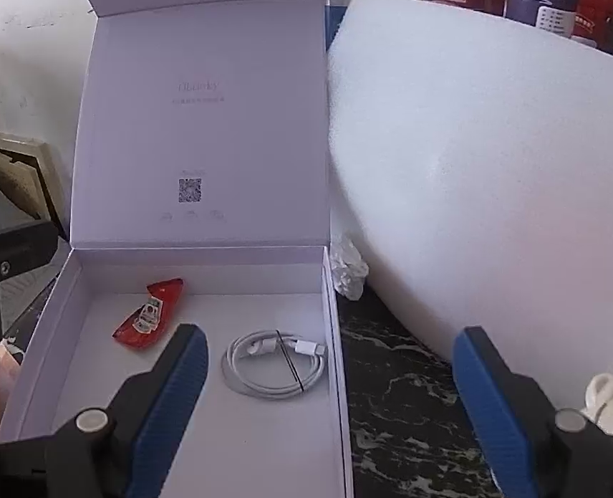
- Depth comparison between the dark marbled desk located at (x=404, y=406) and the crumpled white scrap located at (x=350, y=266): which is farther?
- The crumpled white scrap
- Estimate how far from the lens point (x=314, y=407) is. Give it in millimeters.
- About 300 millimeters
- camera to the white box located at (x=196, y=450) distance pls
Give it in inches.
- About 10.8 inches
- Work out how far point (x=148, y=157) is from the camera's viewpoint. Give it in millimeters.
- About 344 millimeters
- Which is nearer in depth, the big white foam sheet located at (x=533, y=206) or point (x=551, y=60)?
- Point (x=551, y=60)
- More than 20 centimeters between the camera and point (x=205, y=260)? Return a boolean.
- True
